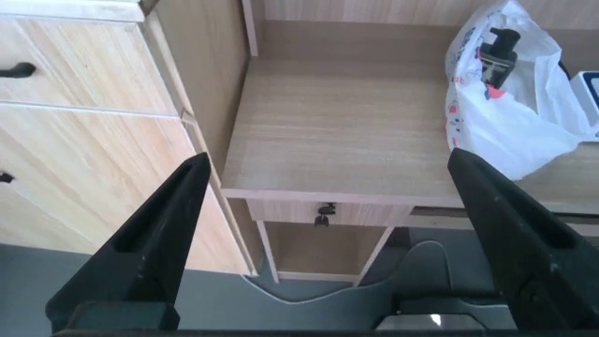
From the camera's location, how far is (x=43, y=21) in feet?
1.054

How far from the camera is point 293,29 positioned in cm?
72.7

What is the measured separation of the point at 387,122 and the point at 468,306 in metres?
0.845

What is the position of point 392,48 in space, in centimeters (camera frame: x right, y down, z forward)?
(21.0, -28.2, 69.3)

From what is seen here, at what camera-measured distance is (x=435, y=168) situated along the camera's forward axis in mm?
510

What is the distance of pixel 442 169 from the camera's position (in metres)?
0.510

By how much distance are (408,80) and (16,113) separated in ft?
2.192

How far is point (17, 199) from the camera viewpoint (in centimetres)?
73.8

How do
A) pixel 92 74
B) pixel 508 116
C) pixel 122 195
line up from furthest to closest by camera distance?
pixel 122 195
pixel 508 116
pixel 92 74

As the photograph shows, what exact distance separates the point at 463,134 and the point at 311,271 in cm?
69.5

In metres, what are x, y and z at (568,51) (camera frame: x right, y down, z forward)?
(0.604, -0.275, 0.695)

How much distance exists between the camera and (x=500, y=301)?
3.514 ft

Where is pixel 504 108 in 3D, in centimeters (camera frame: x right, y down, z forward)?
(27.7, -8.9, 41.6)

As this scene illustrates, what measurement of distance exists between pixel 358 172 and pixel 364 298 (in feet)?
2.386

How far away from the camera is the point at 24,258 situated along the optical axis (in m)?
1.198

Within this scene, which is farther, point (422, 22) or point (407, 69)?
point (422, 22)

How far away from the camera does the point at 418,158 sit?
52.1cm

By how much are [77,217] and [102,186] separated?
0.250 meters

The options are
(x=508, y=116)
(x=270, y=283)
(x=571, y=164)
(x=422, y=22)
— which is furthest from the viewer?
(x=270, y=283)

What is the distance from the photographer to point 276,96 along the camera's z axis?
1.969 ft

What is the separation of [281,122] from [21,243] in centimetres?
117.3

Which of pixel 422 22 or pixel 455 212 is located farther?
pixel 422 22

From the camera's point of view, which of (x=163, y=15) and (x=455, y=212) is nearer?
(x=163, y=15)
